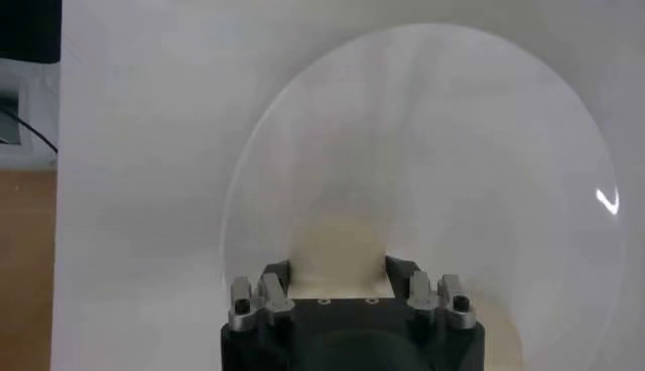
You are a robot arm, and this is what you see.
Quick one: pixel <624, 167> or the cream bun at <338, 247>, which is farther out from the camera? pixel <624, 167>
Quick one: pixel <115, 98> or pixel <537, 339>, which is farther out from the camera? pixel <537, 339>
Quick one: pixel <512, 158> or pixel <140, 121>, which is farther out from the camera? pixel <512, 158>
what is distance of pixel <190, 167> to the camera
Report lengths in meters. 0.23
Give me the range from the camera to pixel <438, 201>. Report lengths in meters. 0.26
Please compute the straight-line distance between the cream bun at <338, 247> and pixel <537, 339>. Report lengths in meters. 0.19
